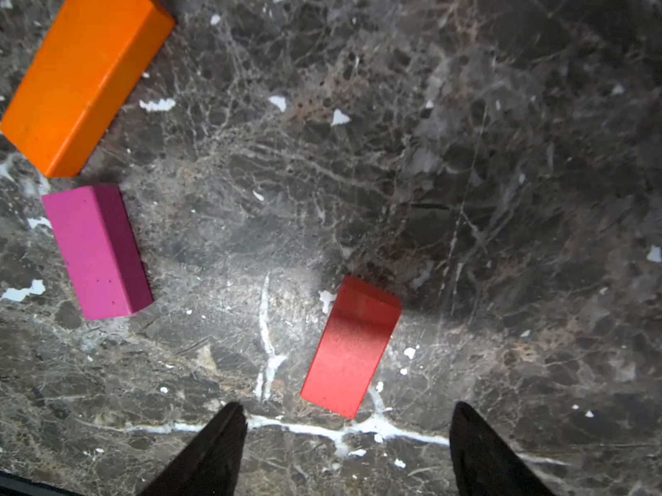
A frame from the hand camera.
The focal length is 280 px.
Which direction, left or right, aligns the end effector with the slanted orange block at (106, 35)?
left
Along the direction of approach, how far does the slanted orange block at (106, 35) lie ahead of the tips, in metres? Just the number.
0.075
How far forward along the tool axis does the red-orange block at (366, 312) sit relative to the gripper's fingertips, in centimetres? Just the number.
3.9
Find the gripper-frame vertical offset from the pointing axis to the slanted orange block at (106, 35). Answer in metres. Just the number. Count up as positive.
0.111
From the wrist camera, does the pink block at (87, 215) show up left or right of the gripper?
left
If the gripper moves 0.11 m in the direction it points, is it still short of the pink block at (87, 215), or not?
No.
